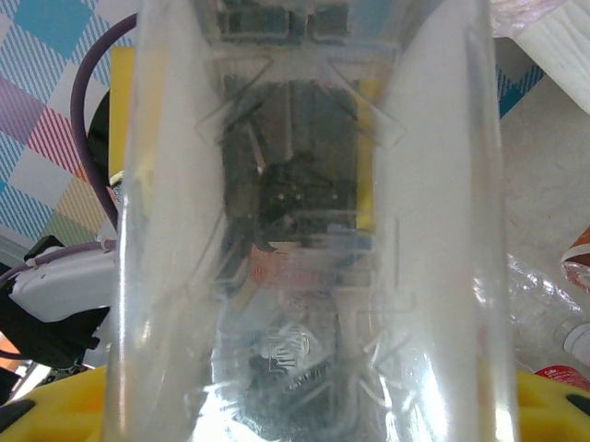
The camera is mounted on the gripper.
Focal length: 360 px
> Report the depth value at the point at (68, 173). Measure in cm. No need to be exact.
Approximately 47 centimeters.
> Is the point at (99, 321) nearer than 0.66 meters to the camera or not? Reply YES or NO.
YES.
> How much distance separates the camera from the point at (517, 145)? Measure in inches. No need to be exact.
Approximately 21 inches.
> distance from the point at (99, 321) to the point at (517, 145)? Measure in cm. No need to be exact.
Approximately 60 centimeters.
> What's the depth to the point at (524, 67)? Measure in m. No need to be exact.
Approximately 0.62 meters.
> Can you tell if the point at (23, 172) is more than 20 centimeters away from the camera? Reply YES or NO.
YES.
